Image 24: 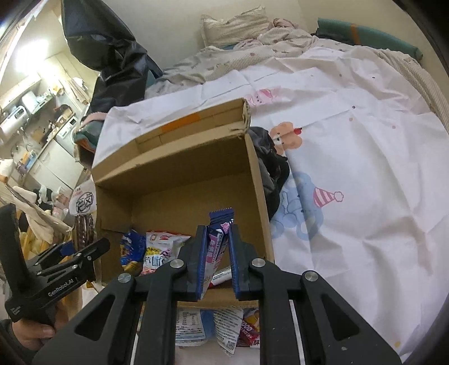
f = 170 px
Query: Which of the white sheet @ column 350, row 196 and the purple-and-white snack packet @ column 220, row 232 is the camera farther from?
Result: the white sheet
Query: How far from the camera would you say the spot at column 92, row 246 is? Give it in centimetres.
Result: 15.2 cm
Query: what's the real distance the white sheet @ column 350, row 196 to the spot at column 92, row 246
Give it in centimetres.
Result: 35.5 cm
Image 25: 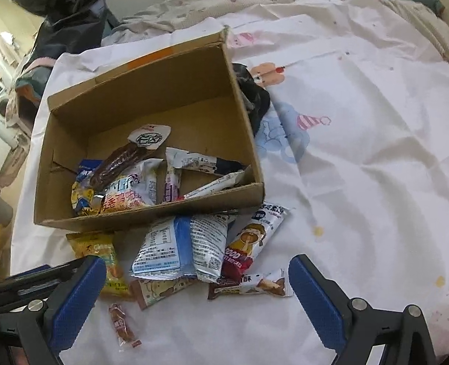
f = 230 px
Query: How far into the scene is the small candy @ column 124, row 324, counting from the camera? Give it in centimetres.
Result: 19.5 cm
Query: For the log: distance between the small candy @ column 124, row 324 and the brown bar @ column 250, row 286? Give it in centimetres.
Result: 14.6 cm
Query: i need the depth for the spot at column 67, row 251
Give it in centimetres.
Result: 27.0 cm
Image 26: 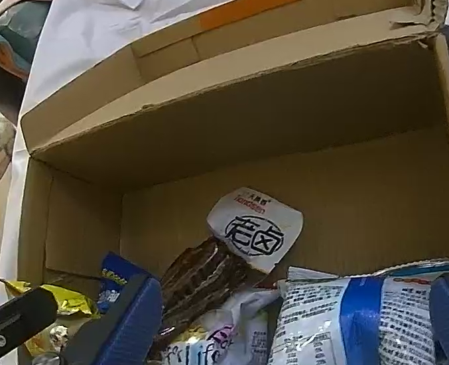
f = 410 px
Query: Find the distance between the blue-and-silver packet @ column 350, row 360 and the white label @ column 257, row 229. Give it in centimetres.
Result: 12.3 cm
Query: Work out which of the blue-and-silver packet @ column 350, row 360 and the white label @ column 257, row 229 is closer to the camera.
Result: the blue-and-silver packet
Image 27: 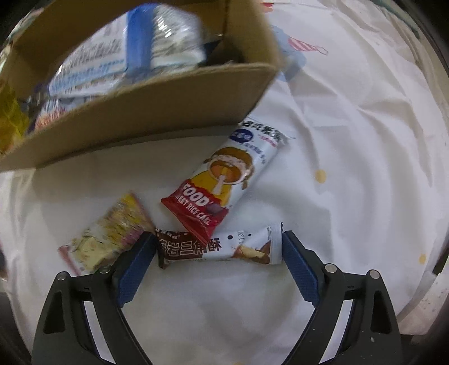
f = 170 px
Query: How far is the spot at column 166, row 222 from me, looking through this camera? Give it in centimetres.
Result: 11.1 cm
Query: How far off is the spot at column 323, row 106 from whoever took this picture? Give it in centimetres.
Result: 12.0 cm
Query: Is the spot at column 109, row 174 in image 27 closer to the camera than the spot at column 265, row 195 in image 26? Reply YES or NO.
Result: YES
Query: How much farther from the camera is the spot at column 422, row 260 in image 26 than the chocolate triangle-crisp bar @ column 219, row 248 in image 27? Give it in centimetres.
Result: 10.5 cm
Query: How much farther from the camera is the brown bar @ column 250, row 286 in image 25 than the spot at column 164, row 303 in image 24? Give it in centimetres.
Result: 14.3 cm
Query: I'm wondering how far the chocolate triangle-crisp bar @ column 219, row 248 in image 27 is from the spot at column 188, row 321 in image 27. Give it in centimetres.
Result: 6.5 cm
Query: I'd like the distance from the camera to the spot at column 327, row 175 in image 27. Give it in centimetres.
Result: 11.0 cm
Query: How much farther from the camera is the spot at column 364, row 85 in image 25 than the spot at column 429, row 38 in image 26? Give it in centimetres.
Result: 14.7 cm
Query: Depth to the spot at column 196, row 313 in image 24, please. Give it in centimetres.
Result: 15.9 cm
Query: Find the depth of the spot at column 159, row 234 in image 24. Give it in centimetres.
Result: 26.5 cm
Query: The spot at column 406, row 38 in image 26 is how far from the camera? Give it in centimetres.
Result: 15.4 cm
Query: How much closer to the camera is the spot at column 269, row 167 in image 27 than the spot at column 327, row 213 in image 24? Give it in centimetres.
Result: 10.3 cm
